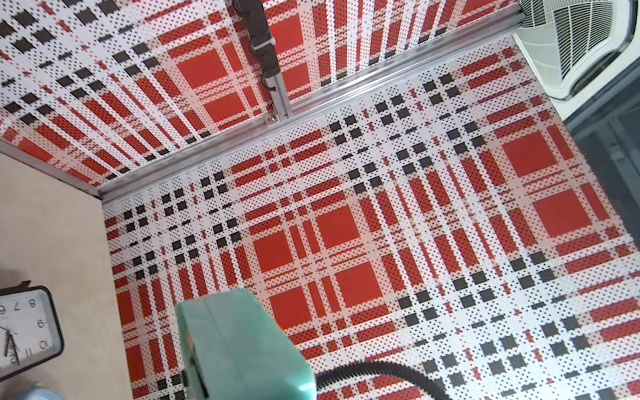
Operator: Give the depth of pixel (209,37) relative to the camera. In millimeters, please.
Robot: 559 mm
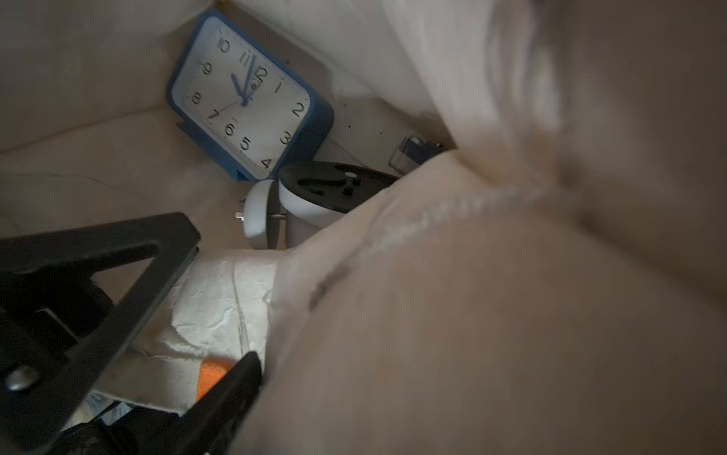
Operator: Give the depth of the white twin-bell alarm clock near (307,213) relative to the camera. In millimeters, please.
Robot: 146 mm
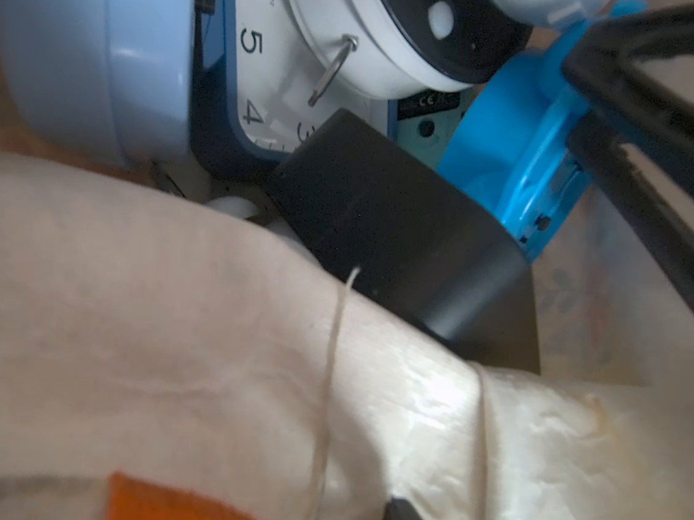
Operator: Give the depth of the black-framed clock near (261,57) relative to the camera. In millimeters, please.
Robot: 185 mm
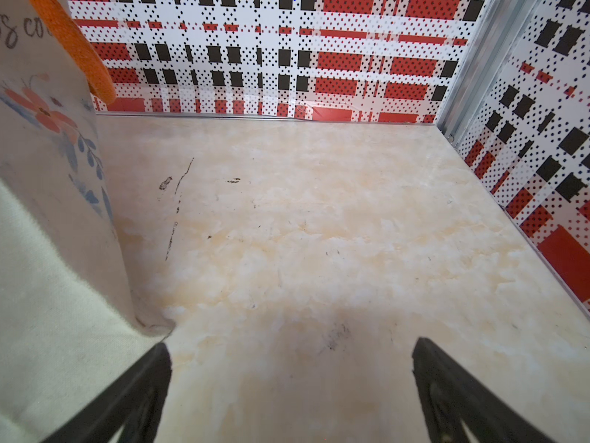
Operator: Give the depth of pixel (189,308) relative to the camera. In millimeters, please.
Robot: 180 mm
